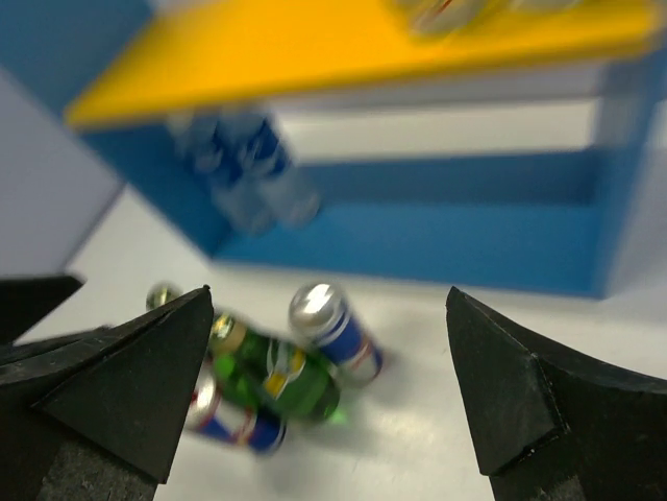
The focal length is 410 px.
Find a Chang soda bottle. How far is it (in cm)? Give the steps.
Location: (290, 381)
Opposite edges: (257, 393), (289, 343)
Span in pixels = sqrt((289 - 257)^2 + (393 - 343)^2) = 59 px
Physical span: about 4.9 cm
Depth = focal length * physical span / span in pixels = 410 * 4.9 / 59 = 34.1 cm
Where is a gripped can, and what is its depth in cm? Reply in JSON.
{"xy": [323, 318], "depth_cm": 33.5}
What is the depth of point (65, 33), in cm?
40.9
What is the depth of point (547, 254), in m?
0.433
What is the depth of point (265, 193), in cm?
53.8
